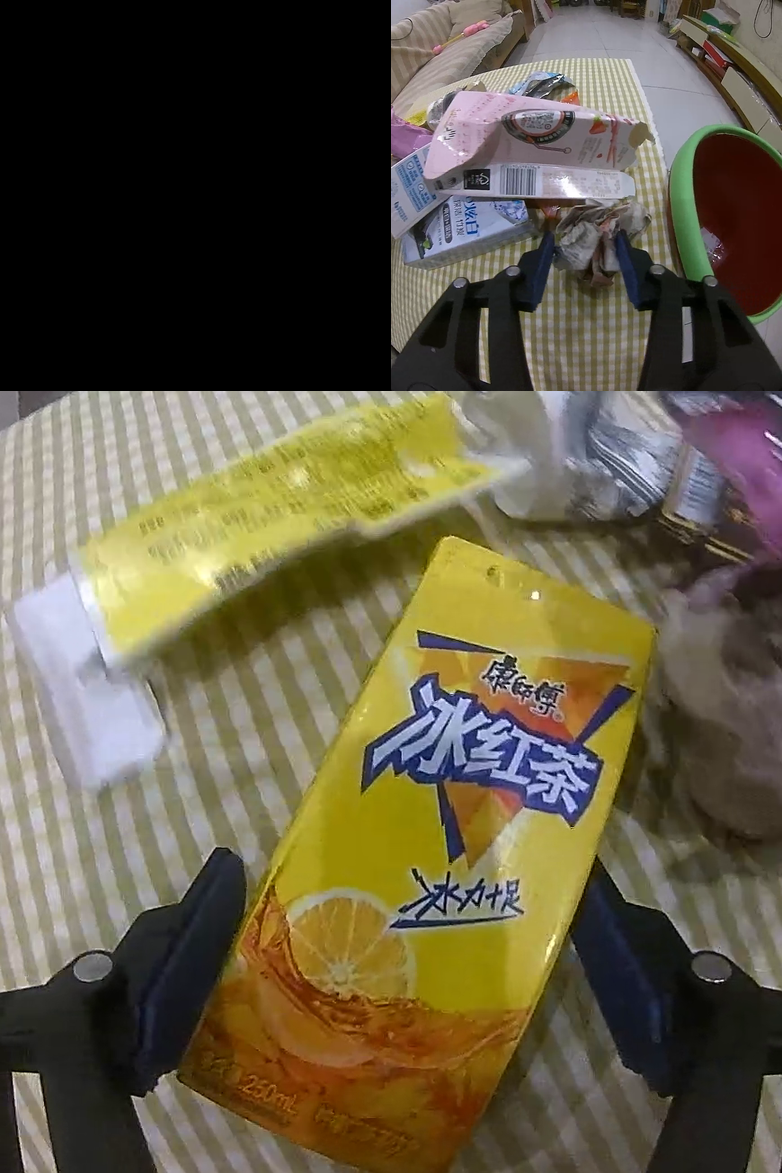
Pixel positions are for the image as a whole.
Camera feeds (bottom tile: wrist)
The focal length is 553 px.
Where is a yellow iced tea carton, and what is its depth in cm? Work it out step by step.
Position in the image: (431, 834)
Endpoints: (300, 805), (570, 926)
Size in pixels = √((570 − 300)² + (926 − 805)²) = 296 px
Actual size ≈ 5.6 cm
Depth = focal length × actual size ÷ size in pixels = 553 × 5.6 ÷ 296 = 10.5 cm
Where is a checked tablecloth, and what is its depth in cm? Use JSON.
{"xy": [26, 834], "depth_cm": 13.1}
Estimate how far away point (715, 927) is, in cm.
12.7
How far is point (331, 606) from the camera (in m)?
0.156
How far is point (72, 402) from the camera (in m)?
0.196
